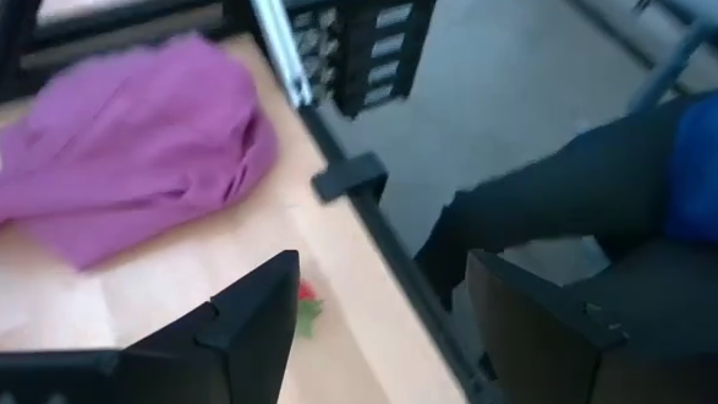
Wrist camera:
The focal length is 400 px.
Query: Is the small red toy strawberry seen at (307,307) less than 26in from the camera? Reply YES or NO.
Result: YES
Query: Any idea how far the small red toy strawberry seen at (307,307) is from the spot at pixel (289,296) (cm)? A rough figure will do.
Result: 18cm
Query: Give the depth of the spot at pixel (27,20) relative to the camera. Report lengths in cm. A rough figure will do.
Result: 29cm
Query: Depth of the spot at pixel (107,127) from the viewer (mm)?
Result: 295mm
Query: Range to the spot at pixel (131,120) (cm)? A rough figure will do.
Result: 30cm
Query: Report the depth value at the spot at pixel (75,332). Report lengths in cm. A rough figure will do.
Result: 26cm
